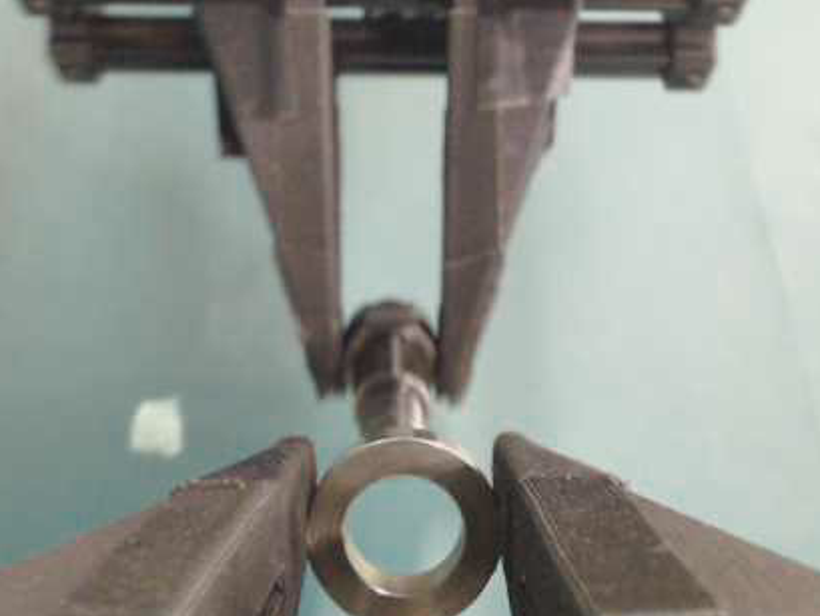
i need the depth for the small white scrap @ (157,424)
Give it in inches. Looks like 12.5 inches.
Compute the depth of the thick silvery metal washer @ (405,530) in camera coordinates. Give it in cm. About 31.6 centimetres.
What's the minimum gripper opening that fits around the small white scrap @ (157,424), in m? The small white scrap @ (157,424): about 0.013 metres.
